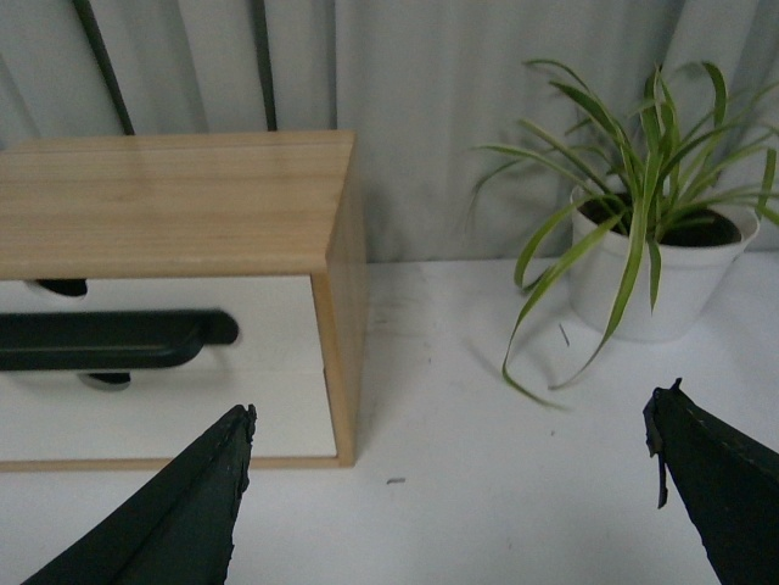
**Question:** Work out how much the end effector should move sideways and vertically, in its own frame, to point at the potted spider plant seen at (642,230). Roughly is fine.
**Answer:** right 8 in, down 4 in

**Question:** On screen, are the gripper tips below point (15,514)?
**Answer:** no

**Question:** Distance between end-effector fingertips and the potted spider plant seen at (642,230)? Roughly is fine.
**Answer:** 16 in

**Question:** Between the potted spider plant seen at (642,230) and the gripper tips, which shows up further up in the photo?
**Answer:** the potted spider plant seen at (642,230)

